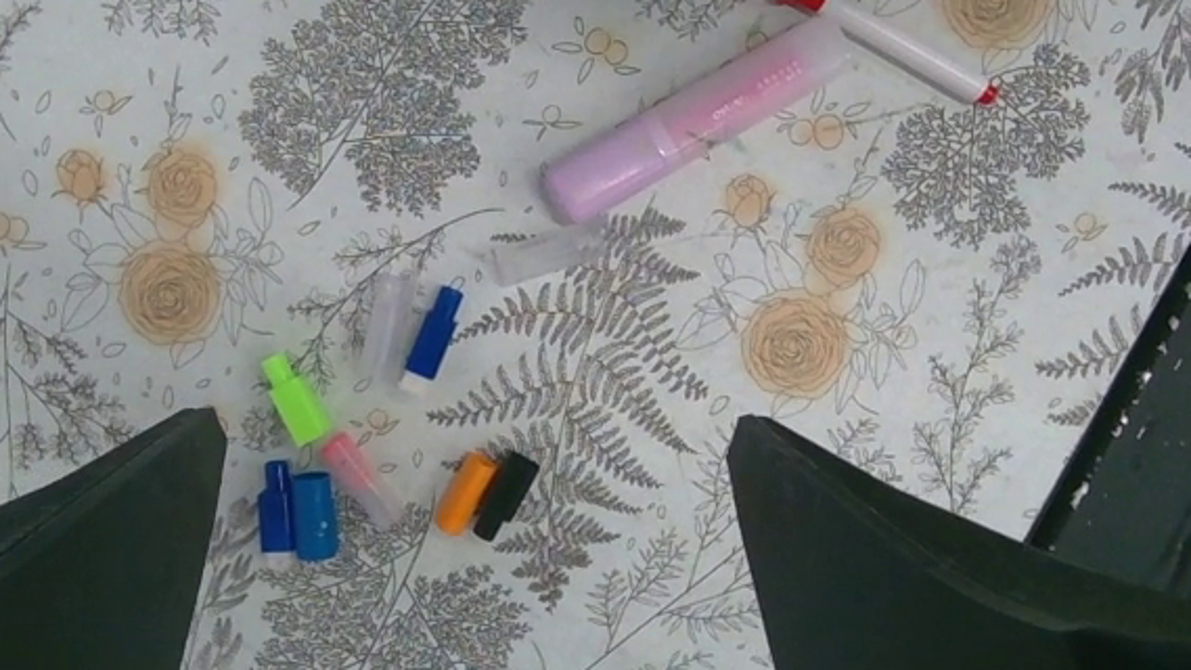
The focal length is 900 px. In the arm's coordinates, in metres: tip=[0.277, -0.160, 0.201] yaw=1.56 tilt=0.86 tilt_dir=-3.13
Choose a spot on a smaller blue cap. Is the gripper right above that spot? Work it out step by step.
Smaller blue cap: at (440, 317)
Going straight down, the gripper lands at: (497, 358)
Gap right in the image ≈ -0.020 m
Gap up in the image ≈ 0.016 m
Image right, in the arm's axes = (cos(yaw), sin(yaw)) = (cos(1.56), sin(1.56)) = (0.011, 1.000)
Image up, in the arm's axes = (-sin(yaw), cos(yaw)) = (-1.000, 0.011)
Move = gap right · image right + gap up · image up = -0.020 · (0.011, 1.000) + 0.016 · (-1.000, 0.011) = (-0.016, -0.020) m
Goal = tip + move = (0.277, -0.160) + (-0.016, -0.020) = (0.261, -0.180) m
Distance to move = √((-0.016)² + (-0.020)²) = 0.026 m
Lined up (within 0.02 m)? 0.026 ≥ 0.02, so no
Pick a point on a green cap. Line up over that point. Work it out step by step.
Green cap: at (306, 419)
Going straight down, the gripper lands at: (497, 358)
Gap right in the image ≈ -0.070 m
Gap up in the image ≈ -0.023 m
Image right, in the arm's axes = (cos(yaw), sin(yaw)) = (cos(1.56), sin(1.56)) = (0.011, 1.000)
Image up, in the arm's axes = (-sin(yaw), cos(yaw)) = (-1.000, 0.011)
Move = gap right · image right + gap up · image up = -0.070 · (0.011, 1.000) + (-0.023) · (-1.000, 0.011) = (0.022, -0.070) m
Goal = tip + move = (0.277, -0.160) + (0.022, -0.070) = (0.299, -0.230) m
Distance to move = √(0.022² + (-0.070)²) = 0.073 m
Lined up to begin with (within 0.02 m)? 0.073 ≥ 0.02, so no
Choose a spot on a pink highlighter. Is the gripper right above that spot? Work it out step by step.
Pink highlighter: at (633, 158)
Going straight down, the gripper lands at: (497, 358)
Gap right in the image ≈ 0.048 m
Gap up in the image ≈ 0.073 m
Image right, in the arm's axes = (cos(yaw), sin(yaw)) = (cos(1.56), sin(1.56)) = (0.011, 1.000)
Image up, in the arm's axes = (-sin(yaw), cos(yaw)) = (-1.000, 0.011)
Move = gap right · image right + gap up · image up = 0.048 · (0.011, 1.000) + 0.073 · (-1.000, 0.011) = (-0.072, 0.049) m
Goal = tip + move = (0.277, -0.160) + (-0.072, 0.049) = (0.205, -0.111) m
Distance to move = √((-0.072)² + 0.049²) = 0.087 m
Lined up (within 0.02 m)? 0.087 ≥ 0.02, so no
